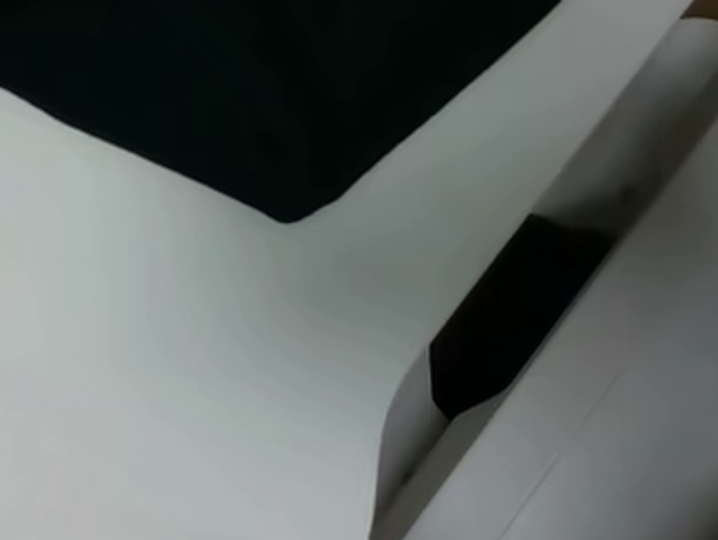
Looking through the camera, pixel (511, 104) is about 377 millimeters away.
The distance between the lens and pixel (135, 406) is 339 millimeters.
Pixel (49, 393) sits 332 millimeters from the camera.
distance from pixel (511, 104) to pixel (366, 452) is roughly 110 millimeters
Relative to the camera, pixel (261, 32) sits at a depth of 348 millimeters.
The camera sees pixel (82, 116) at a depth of 333 millimeters.
